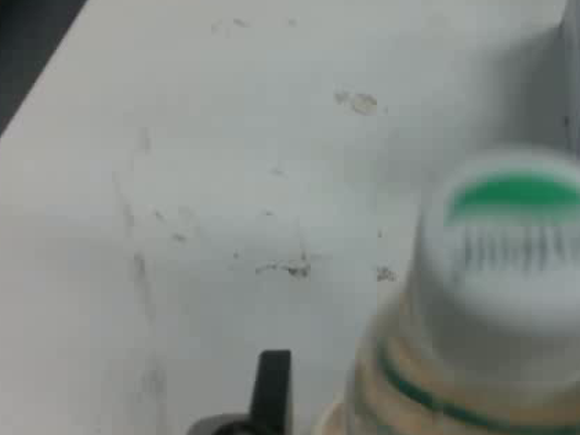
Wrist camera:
The bottle located at <497, 379> and point <423, 344>: distance? (Unit: millimetres) Just the number.
13
Out of point <264, 50> and the bottle located at <497, 379>, which one is the farther away?
point <264, 50>
What is the distance between point <489, 252> and point <133, 174>, measured point to point? (Unit: millimetres) Just the number.
281
please estimate depth for point <495, 348>
(Unit: millimetres) Just the number.
119
